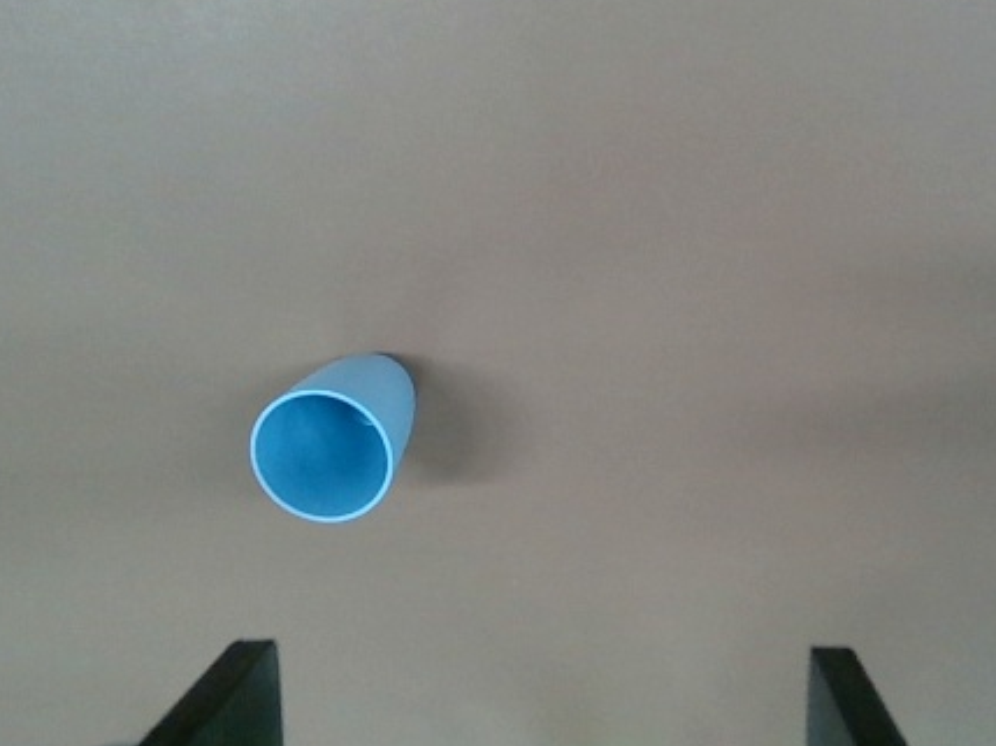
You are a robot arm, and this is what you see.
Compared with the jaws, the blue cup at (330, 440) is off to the left.
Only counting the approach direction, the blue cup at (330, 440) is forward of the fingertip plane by 387 millimetres.
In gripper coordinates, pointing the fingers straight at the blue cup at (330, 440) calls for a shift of 158 millimetres to the left and 47 millimetres down.
